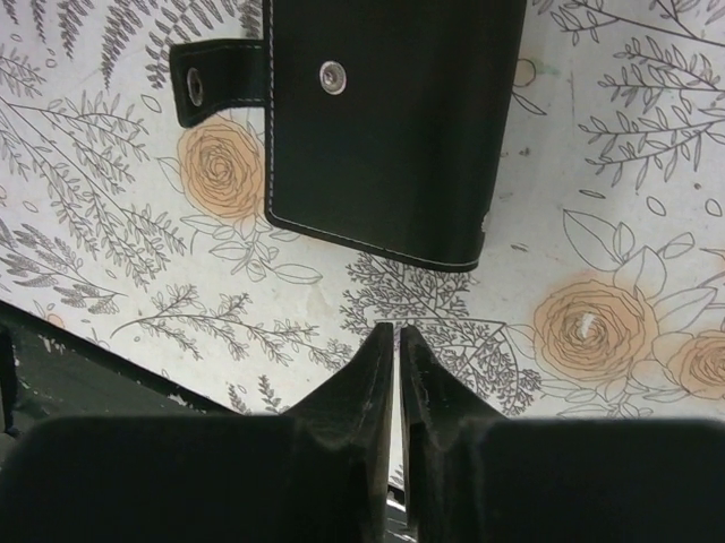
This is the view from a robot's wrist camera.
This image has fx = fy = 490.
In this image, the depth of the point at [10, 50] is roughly 204 millimeters.
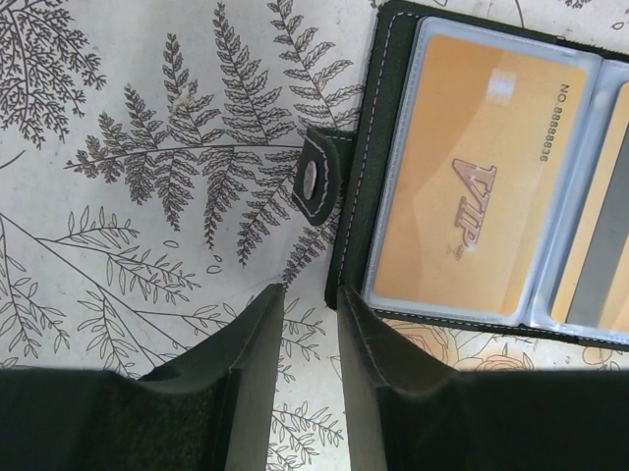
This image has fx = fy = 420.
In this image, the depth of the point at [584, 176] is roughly 141 millimeters.
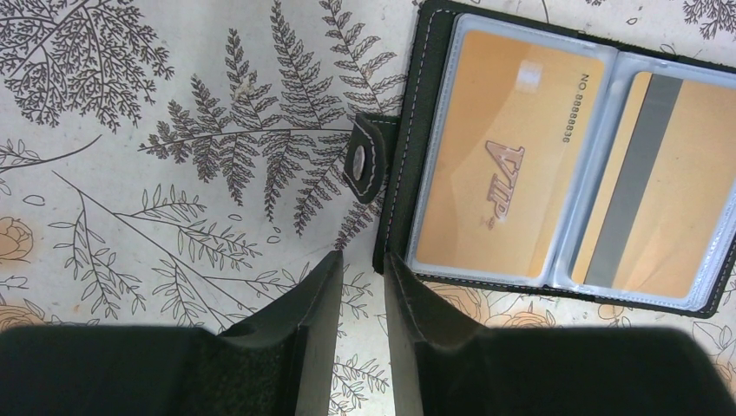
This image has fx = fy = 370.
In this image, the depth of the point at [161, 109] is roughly 131 millimeters.
